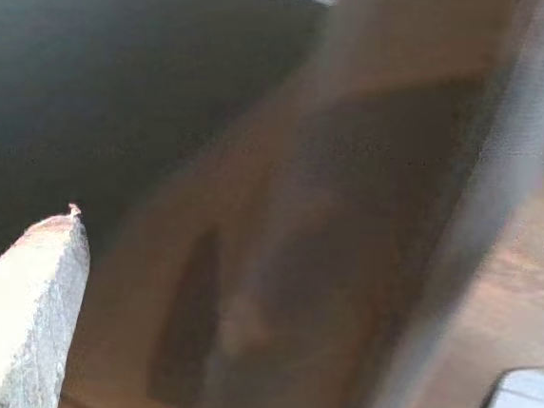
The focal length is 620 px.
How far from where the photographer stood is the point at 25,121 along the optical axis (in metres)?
0.351

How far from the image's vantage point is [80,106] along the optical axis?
1.209 feet

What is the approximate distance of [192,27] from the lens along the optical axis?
466 mm

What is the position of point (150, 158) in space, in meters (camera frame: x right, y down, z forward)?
(-0.067, -0.025, 0.346)

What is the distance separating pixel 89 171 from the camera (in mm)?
328

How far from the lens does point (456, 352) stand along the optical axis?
1000mm

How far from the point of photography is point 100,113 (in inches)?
14.45

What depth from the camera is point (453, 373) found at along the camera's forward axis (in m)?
0.966

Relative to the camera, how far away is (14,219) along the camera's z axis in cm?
29.6

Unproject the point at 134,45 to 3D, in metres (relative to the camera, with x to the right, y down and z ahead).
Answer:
(-0.094, -0.108, 0.433)

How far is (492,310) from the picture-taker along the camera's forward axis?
1.093 meters
